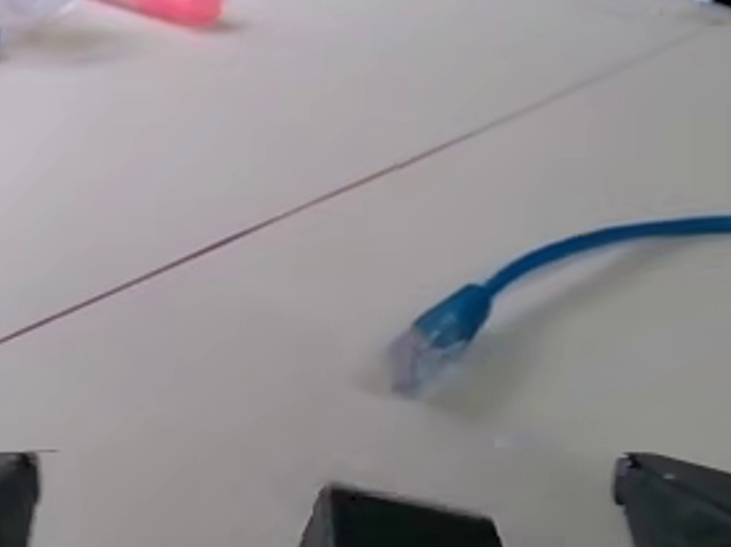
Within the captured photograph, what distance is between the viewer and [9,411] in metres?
0.17

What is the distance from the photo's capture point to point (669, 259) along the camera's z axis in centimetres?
27.8

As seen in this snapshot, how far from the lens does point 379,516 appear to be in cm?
9.1

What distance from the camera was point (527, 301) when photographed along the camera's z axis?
0.800 feet

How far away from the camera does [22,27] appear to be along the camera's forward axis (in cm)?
40.9

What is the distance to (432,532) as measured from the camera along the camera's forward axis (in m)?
0.09

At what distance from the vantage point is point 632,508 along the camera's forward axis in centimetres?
10.1
